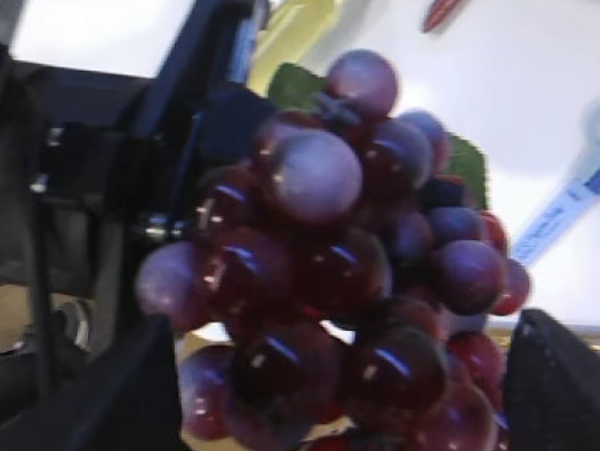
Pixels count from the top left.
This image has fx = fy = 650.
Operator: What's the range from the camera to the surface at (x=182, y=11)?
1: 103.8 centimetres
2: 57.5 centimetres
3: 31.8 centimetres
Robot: 2
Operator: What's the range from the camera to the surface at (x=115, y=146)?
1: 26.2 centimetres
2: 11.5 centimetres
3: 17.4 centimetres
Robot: 3
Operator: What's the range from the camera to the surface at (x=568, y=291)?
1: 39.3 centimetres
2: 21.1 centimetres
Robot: 1
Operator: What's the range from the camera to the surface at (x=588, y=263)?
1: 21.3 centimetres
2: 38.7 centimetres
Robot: 2
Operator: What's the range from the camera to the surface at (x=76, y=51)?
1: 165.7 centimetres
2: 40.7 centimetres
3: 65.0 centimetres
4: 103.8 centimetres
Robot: 3
